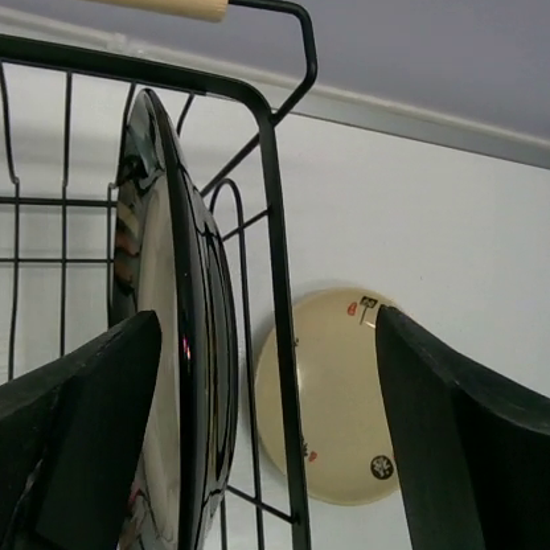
The thin light strip at x=455, y=128 is how far from the camera (centimetres)? 49.2 cm
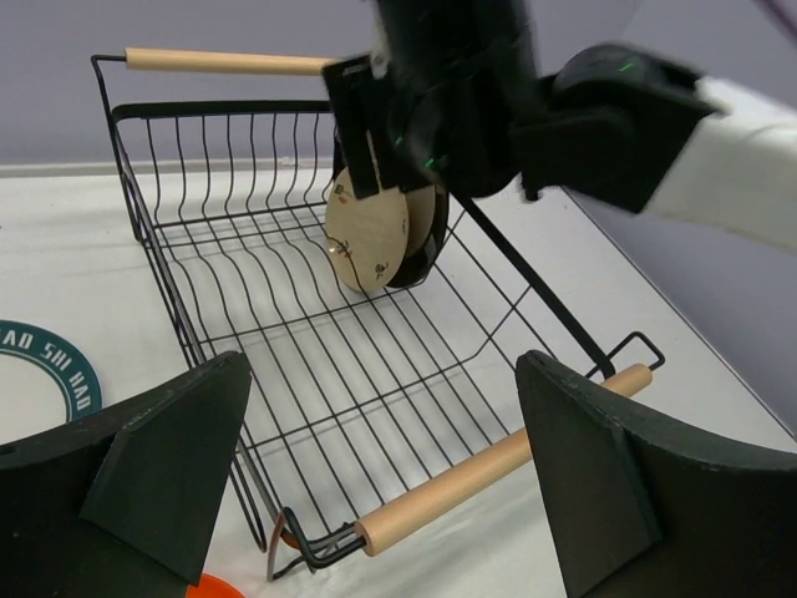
The small beige plate at x=370, y=238 is how far from the camera (centimetres)? 54.8 cm
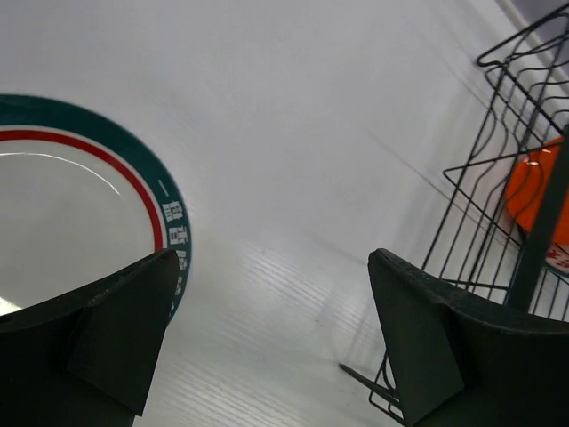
The rack at x=498, y=178 is how far from the camera (centimetres)? 42.4 cm
